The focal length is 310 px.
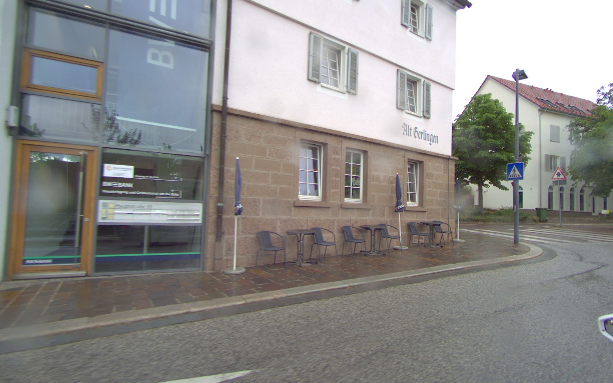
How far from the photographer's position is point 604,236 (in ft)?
42.7

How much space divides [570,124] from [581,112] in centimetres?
941

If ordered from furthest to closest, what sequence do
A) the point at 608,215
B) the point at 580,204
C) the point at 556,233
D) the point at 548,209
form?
1. the point at 580,204
2. the point at 548,209
3. the point at 608,215
4. the point at 556,233

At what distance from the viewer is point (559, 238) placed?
12311 mm

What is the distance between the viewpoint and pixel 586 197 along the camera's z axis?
34.9m

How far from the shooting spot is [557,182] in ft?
108

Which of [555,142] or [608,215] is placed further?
[555,142]

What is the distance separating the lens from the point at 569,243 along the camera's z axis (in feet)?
35.2

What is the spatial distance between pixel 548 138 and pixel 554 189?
5.16 m

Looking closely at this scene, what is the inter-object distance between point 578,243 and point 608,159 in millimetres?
11138

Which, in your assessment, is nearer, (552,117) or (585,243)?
(585,243)

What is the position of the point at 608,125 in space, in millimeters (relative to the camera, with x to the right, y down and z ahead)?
(14981, -3296, 15706)

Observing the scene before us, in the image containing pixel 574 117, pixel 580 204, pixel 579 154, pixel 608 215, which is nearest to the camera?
pixel 579 154

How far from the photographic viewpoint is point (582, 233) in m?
14.0

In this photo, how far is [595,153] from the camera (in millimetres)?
16734

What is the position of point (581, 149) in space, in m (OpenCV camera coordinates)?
(15.11, -2.36, 17.40)

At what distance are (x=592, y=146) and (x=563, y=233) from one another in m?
6.78

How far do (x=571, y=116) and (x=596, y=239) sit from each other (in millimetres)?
30011

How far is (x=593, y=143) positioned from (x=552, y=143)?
2025cm

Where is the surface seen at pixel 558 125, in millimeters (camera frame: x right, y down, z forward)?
(26420, -6921, 33294)

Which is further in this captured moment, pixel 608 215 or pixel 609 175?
pixel 608 215

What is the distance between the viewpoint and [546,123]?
3256 cm

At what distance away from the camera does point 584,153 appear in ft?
58.7
